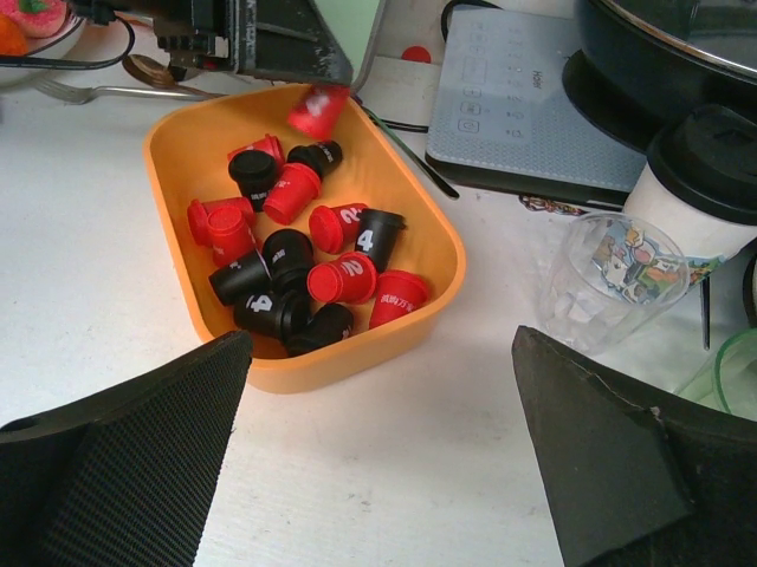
[request] If the camera were pointing due south, would the blurred red capsule at pixel (317, 112) be west or east of the lidded paper cup at pixel (698, 189)?
[reply] East
[request] Which gripper side, right or left, should face away from the lidded paper cup at pixel (698, 189) for a sideways push, as the camera sees it?
[reply] Left
